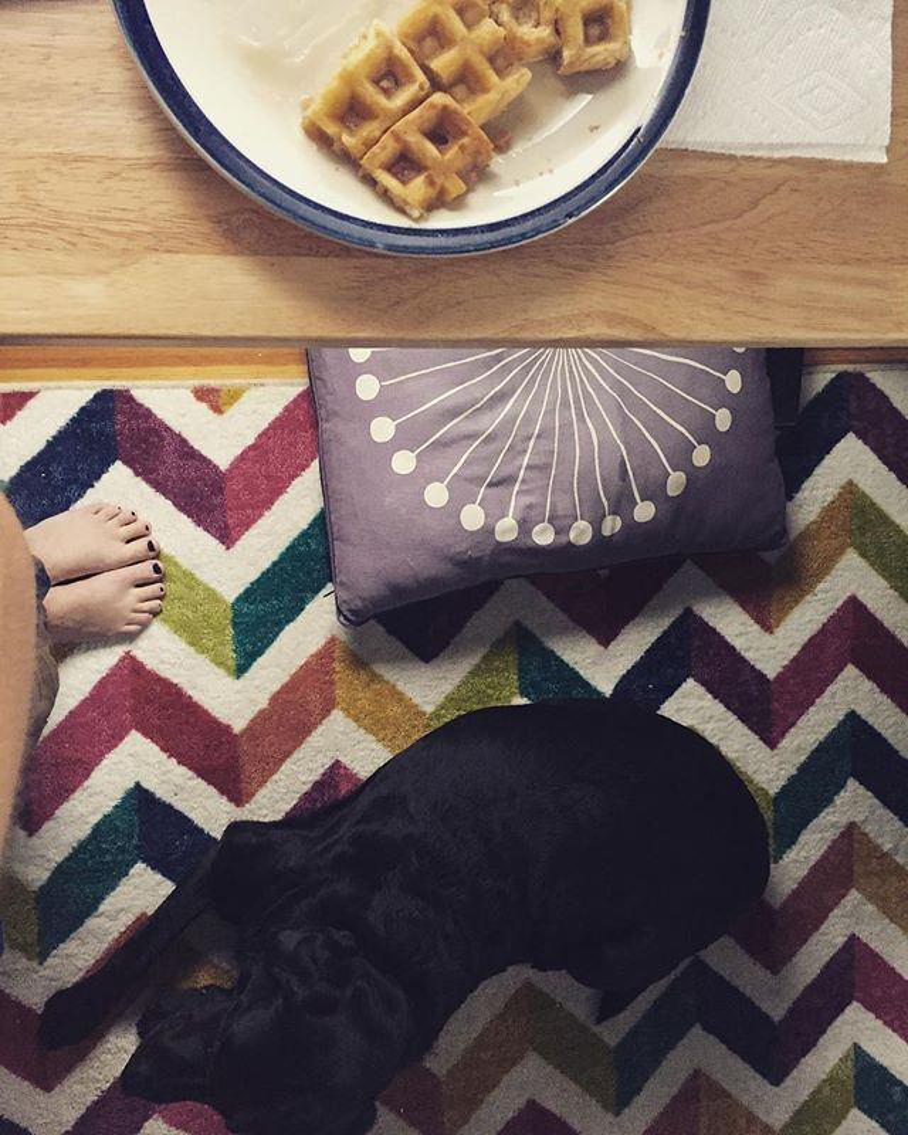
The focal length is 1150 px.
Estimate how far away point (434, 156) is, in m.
0.636
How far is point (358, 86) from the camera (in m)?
0.634
